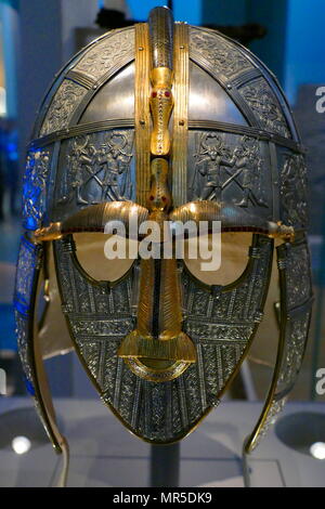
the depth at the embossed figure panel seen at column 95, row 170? 54.8 cm.
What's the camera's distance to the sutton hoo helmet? 53.3 cm.
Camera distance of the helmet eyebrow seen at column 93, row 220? 52.2 cm.
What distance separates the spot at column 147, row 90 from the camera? 54.5 cm.
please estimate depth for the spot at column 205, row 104 55.1 cm.
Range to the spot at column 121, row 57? 57.2 cm.
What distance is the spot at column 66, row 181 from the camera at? 55.7 cm.
